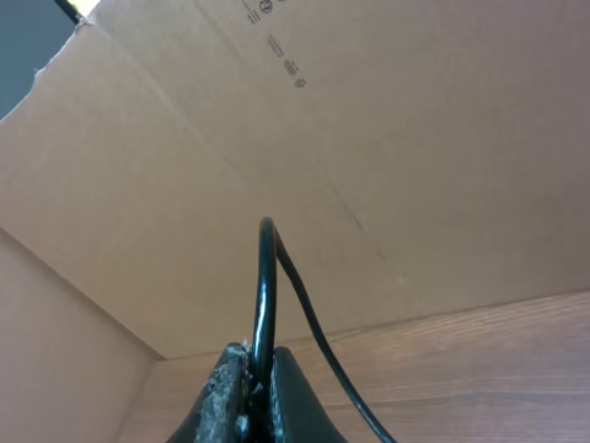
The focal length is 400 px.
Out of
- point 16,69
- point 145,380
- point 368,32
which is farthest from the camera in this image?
point 16,69

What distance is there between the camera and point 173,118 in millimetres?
597

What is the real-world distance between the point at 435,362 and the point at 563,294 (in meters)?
0.233

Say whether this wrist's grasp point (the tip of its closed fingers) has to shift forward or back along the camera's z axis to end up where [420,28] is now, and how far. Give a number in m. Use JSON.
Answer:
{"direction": "forward", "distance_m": 0.354}

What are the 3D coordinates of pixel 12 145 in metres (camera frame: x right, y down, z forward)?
(-0.538, -0.144, 0.719)

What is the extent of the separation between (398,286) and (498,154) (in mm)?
307

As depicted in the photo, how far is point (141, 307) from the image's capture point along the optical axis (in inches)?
40.46

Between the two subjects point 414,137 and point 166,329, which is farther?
point 166,329

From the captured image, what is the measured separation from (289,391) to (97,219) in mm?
855

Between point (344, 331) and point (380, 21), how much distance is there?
637 millimetres

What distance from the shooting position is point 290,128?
569mm

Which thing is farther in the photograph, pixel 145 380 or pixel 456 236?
pixel 145 380

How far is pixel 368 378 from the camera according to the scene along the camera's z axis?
2.517 feet

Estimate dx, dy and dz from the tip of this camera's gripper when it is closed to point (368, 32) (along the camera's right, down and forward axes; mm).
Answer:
(90, -251, 367)

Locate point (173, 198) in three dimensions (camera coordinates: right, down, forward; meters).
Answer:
(-0.223, -0.042, 0.719)

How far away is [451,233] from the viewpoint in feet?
2.098

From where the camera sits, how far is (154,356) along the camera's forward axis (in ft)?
4.091

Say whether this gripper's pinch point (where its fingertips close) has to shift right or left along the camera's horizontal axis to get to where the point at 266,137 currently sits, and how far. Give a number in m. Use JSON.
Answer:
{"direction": "left", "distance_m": 0.037}

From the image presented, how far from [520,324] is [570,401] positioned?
0.138 meters

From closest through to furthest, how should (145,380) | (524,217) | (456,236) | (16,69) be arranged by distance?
(524,217)
(456,236)
(145,380)
(16,69)

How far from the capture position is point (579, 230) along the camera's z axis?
0.586 meters

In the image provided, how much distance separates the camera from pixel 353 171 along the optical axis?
0.598 m

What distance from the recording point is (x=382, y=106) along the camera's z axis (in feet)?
1.704

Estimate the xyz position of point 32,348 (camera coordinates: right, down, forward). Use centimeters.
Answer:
(-68.3, 33.2, 98.7)

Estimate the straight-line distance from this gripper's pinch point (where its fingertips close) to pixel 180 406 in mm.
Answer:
1067

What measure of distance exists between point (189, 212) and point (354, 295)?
0.358 m
